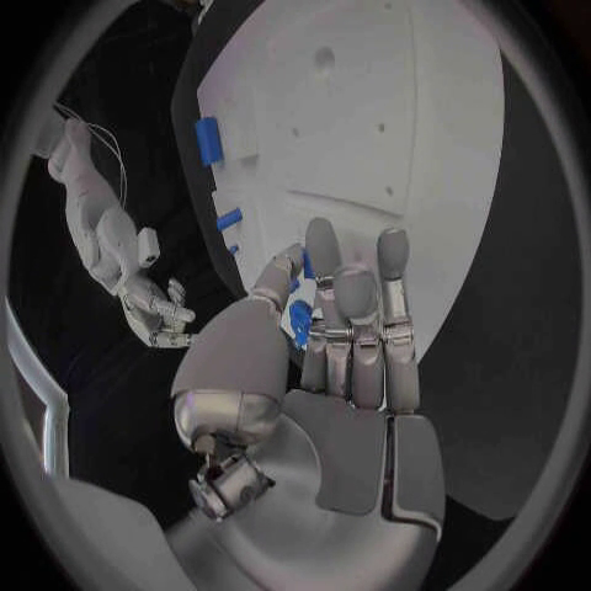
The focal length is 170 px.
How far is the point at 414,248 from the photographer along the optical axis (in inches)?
3.79

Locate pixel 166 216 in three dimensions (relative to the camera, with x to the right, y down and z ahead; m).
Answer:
(-0.709, -0.352, 0.707)

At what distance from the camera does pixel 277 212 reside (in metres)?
0.18

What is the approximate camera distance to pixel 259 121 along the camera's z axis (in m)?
0.14

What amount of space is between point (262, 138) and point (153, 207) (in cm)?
94.1

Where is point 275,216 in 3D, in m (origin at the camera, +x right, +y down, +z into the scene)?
(-0.025, -0.074, 0.182)

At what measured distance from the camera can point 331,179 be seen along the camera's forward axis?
4.46 inches

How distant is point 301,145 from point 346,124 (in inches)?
1.74

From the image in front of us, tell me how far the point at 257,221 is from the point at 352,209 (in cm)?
13.5

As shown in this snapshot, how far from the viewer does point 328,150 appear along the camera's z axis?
0.10 meters

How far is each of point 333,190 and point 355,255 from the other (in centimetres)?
4.4

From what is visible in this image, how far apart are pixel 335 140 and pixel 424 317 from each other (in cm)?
12.4

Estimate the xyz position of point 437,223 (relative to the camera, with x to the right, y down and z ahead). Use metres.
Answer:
(0.087, -0.036, 0.078)

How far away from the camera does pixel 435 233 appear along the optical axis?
82 millimetres

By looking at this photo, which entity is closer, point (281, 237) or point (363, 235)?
point (363, 235)

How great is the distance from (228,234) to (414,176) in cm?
28.0

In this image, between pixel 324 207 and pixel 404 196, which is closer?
pixel 404 196

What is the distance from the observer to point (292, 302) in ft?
0.80

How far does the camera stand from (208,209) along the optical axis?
35.2 centimetres

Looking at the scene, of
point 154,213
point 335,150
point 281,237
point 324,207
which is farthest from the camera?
point 154,213

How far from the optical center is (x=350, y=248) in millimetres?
127

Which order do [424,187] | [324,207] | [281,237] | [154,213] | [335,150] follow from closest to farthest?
[424,187]
[335,150]
[324,207]
[281,237]
[154,213]

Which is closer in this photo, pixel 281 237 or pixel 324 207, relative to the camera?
pixel 324 207
